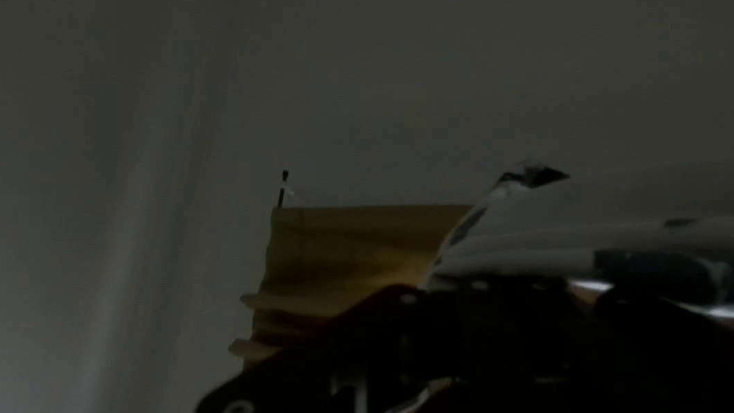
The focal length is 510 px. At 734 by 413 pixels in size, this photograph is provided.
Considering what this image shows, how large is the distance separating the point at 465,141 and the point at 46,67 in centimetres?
86.9

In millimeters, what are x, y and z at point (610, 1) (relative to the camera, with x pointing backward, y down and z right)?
(-1072, -445, 527)

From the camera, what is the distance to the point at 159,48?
4.232 feet

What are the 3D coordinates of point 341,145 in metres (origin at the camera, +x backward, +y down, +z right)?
(-1.195, -0.143, -0.061)

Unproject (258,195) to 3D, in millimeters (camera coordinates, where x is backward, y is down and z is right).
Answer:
(-1232, -27, -262)

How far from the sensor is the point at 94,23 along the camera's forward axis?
1.142 m

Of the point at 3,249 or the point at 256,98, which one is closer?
the point at 3,249

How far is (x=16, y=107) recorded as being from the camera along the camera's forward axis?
3.251ft

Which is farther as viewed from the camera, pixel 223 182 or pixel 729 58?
pixel 223 182

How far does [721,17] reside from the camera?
973 millimetres

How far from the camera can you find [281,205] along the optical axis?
1.182 m

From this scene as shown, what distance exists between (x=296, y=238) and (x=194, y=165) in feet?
1.399

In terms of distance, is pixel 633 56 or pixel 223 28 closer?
pixel 633 56

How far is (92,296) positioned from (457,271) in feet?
3.796

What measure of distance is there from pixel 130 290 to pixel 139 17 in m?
0.653

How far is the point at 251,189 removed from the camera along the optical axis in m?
1.248

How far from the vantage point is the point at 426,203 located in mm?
1063

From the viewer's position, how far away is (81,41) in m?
1.111

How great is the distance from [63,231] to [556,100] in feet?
3.440

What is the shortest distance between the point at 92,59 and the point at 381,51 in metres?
0.651

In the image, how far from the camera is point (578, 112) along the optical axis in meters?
1.011
